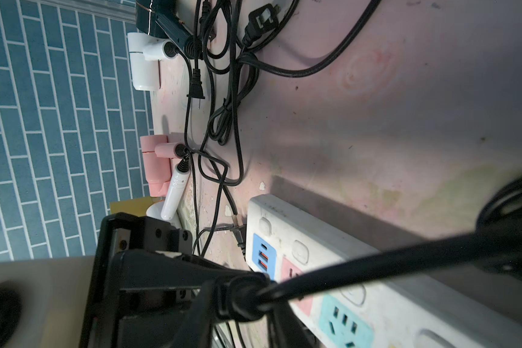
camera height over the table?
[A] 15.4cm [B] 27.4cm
A
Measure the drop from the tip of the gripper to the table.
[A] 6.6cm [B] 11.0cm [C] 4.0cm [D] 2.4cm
B
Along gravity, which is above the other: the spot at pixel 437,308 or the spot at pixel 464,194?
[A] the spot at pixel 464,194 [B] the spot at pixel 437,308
B
